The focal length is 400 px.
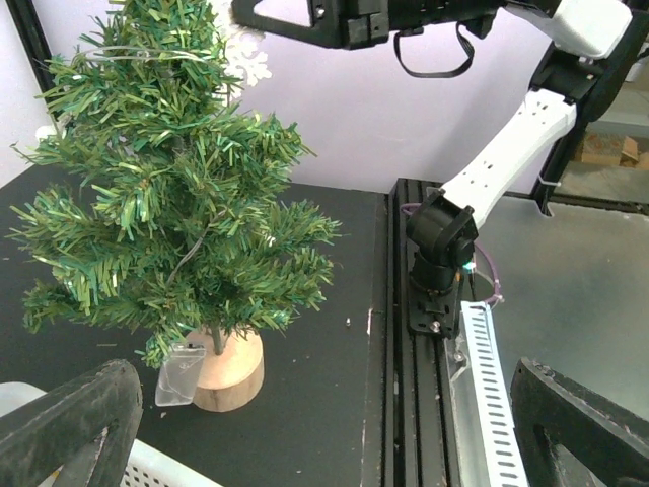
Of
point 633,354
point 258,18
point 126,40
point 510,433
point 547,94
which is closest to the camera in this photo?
point 126,40

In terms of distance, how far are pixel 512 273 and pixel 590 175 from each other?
2249mm

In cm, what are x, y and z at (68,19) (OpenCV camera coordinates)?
(-47.7, -42.0, 72.9)

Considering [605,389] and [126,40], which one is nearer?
[126,40]

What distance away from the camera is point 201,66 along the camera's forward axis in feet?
0.78

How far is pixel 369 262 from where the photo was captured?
25.75 inches

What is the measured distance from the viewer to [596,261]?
0.69 meters

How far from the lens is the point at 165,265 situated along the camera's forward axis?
0.913ft

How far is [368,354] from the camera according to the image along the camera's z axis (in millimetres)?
522

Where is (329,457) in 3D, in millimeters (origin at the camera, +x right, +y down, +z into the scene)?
(3, 222, 418)

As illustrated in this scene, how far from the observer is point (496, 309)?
1.938ft

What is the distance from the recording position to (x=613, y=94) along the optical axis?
19.62 inches

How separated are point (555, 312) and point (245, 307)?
0.52 m

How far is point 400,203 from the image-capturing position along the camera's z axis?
78.2 cm

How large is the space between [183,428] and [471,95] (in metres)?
0.71

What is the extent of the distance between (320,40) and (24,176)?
757 mm

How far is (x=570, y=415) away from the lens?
0.235ft

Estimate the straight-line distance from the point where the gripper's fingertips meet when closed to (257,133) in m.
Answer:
0.19

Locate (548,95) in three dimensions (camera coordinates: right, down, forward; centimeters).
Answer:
(28.1, -19.1, 49.9)

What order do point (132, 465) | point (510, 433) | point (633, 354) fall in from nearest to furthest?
point (132, 465), point (510, 433), point (633, 354)

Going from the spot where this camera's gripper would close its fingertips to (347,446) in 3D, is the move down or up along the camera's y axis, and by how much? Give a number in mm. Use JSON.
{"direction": "down", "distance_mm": 182}

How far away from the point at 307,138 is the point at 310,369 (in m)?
0.50

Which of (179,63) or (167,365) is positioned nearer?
(179,63)

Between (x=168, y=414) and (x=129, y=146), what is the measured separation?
1.053ft

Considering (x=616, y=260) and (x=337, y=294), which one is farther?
(x=616, y=260)

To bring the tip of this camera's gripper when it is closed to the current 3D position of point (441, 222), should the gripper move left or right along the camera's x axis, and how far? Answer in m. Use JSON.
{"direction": "right", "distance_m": 0.146}

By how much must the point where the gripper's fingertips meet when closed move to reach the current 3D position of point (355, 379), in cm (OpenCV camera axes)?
(3.5, 13.0, 39.3)
